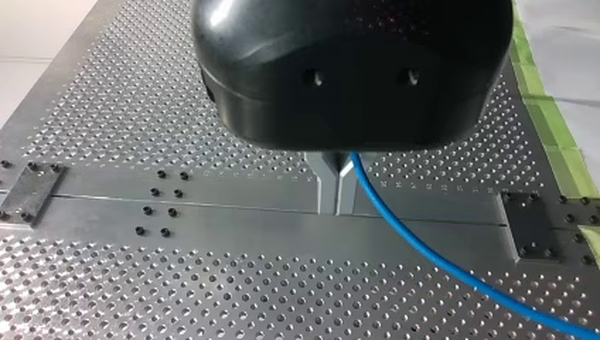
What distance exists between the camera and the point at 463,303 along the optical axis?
46.6 cm

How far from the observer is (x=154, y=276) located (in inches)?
18.87

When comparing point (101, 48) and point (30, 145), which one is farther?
point (101, 48)

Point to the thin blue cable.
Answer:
(425,248)

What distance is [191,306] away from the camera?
0.457 meters

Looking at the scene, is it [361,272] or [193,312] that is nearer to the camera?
[193,312]

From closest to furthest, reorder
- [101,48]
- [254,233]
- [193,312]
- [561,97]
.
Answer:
[193,312] → [254,233] → [561,97] → [101,48]

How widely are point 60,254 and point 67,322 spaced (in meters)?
0.089

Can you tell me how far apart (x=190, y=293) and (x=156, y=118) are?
0.978 ft

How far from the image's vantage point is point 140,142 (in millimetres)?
614

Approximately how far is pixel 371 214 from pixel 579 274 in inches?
9.63

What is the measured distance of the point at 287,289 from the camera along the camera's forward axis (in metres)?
0.472

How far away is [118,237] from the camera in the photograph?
1.676 ft

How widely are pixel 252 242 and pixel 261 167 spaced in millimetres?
121

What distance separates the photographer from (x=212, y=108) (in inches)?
26.25

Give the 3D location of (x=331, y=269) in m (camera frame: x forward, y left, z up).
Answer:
(0.489, -0.031, -0.098)

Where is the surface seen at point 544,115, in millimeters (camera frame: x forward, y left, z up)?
(672, -372, 106)

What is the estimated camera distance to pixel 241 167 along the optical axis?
58.8cm
